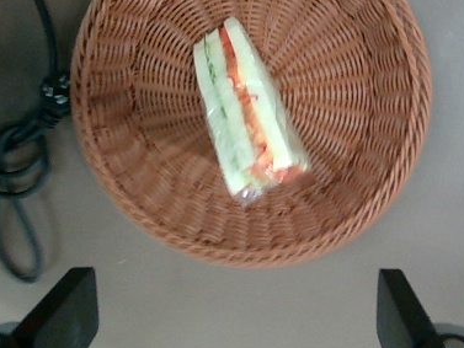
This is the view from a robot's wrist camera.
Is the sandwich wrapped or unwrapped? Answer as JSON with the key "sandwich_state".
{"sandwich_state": "wrapped"}
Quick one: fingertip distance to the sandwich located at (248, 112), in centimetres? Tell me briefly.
About 19.1 centimeters straight-line.
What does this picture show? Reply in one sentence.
A wrapped sandwich lies in a round brown wicker basket on a pale surface, with a dark coiled cord at the left and black gripper fingers at the bottom corners.
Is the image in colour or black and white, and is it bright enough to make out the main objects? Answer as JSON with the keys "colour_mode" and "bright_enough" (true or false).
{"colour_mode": "colour", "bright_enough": true}
